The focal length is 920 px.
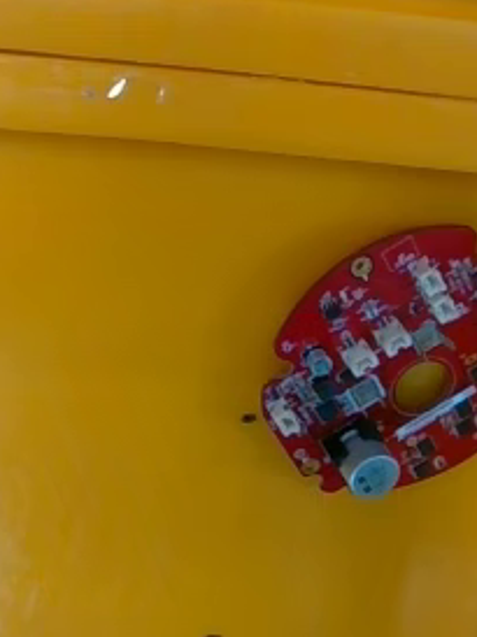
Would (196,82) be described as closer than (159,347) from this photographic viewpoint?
Yes

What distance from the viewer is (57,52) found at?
0.176 m

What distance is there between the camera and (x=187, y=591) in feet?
1.023

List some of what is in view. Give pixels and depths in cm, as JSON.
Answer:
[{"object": "glossy yellow bin", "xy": [63, 263], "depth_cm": 25.9}]

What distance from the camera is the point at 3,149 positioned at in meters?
0.243

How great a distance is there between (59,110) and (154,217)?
8.1 centimetres

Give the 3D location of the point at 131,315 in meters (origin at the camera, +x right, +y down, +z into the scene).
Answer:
(-0.032, -0.001, 0.269)

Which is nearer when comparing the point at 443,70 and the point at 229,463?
the point at 443,70

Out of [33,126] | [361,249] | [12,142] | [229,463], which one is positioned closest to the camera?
[33,126]

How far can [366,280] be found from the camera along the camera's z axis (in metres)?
0.264

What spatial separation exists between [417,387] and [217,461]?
6.7 centimetres

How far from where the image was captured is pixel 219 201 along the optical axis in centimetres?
26.1

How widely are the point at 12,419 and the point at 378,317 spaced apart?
0.113 m

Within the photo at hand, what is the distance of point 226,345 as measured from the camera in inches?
10.98

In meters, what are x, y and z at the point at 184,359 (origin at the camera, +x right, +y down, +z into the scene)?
(-0.017, 0.012, 0.278)

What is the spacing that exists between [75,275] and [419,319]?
10.0cm

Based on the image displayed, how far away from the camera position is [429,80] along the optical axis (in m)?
0.193

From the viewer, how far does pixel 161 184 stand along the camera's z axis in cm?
25.6
